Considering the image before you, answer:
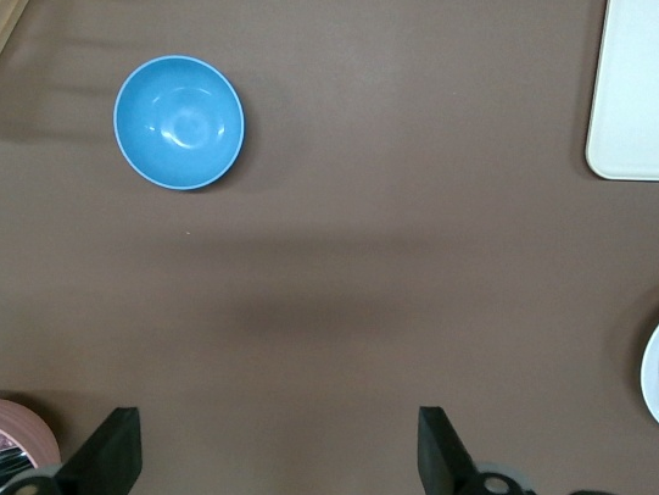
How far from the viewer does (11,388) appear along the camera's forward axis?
1.931ft

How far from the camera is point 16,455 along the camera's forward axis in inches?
22.38

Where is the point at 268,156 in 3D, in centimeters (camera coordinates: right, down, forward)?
(-7.0, -10.4, 53.7)

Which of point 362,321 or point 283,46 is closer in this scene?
point 283,46

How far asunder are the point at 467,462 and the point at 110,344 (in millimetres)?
559

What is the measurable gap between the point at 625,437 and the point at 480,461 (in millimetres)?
191

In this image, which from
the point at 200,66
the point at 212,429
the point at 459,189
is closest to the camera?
the point at 200,66

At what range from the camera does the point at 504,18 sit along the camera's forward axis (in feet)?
1.684

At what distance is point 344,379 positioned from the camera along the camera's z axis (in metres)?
0.600

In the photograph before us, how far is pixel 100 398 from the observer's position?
1.952ft

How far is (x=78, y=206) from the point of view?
1.774ft

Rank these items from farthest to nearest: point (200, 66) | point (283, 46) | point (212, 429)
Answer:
1. point (212, 429)
2. point (283, 46)
3. point (200, 66)

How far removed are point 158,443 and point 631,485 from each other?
0.632 m

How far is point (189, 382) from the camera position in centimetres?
59.5

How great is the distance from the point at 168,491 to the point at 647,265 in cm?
67.7

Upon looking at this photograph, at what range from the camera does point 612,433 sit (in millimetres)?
630

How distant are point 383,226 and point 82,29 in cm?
40.1

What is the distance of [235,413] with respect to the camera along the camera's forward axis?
606mm

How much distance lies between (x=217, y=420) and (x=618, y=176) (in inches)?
22.46

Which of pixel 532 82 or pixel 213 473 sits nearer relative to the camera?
pixel 532 82

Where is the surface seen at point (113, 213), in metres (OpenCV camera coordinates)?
(-0.254, -0.040, 0.544)

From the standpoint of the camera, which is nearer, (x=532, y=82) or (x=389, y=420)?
(x=532, y=82)

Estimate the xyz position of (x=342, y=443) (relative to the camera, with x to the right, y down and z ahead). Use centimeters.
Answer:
(1.7, 25.5, 62.0)
